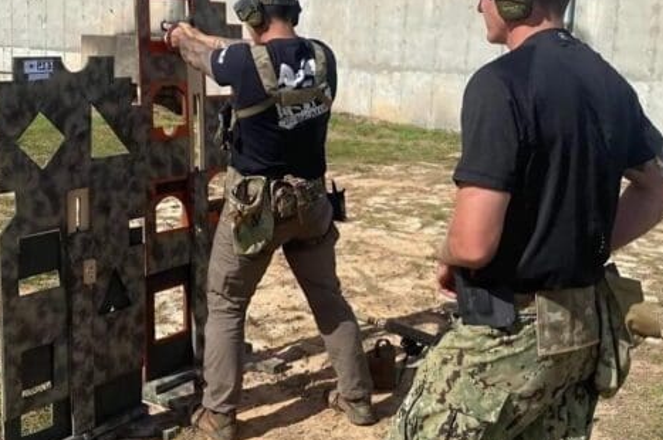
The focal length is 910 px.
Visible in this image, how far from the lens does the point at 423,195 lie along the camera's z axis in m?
9.61

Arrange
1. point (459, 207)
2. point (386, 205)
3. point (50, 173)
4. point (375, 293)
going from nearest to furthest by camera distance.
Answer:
point (459, 207), point (50, 173), point (375, 293), point (386, 205)

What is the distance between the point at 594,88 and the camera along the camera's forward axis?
231 centimetres

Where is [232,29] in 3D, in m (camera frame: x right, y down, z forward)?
(-0.49, -0.94, 4.50)

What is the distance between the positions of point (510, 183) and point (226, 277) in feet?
6.58

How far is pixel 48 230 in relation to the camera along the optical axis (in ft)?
12.0

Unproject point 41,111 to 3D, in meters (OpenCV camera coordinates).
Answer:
(-1.11, -0.42, 3.53)

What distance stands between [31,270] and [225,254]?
2.61 feet

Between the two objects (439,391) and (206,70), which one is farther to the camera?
(206,70)

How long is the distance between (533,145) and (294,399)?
8.74ft

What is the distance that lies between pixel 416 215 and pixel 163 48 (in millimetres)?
4923

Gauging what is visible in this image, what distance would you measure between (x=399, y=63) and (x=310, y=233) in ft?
34.2

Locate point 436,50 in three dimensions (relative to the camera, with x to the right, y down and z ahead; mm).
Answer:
(1581, -2554, 13678)

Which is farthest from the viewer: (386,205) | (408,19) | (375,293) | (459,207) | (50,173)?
(408,19)

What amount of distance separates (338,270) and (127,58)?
8.00 meters

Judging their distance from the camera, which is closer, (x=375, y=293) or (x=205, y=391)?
(x=205, y=391)

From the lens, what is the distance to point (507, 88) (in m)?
2.19

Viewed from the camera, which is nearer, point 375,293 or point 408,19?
point 375,293

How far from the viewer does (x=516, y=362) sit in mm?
2388

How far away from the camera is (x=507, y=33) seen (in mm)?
2396

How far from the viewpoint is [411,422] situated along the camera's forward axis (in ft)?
8.09

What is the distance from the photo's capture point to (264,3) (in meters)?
3.80

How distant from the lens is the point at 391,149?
12350 millimetres
